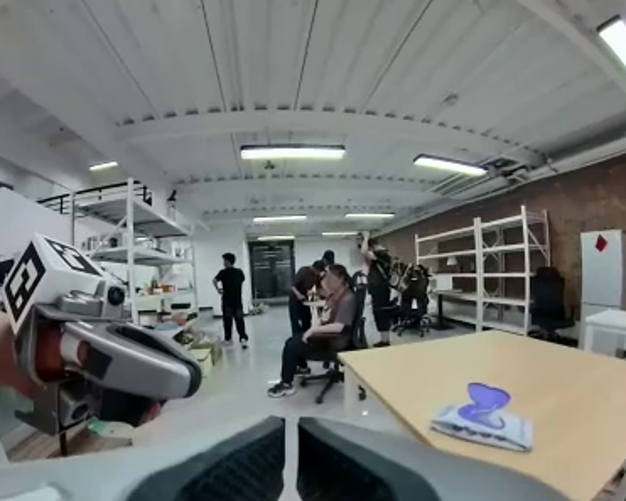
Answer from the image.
1. Which is nearer to the camera, would you say: point 287,152 or point 90,371?
point 90,371
2. Can you tell me which is farther away, point 503,432 or point 410,210?
point 410,210
3. depth check: point 252,350 vs point 314,184, which is farther
point 314,184
4. Depth reading at point 523,299, in feet?
12.7 ft
5. How far is it from point 252,350 over to point 90,371, in feet?
13.6 ft
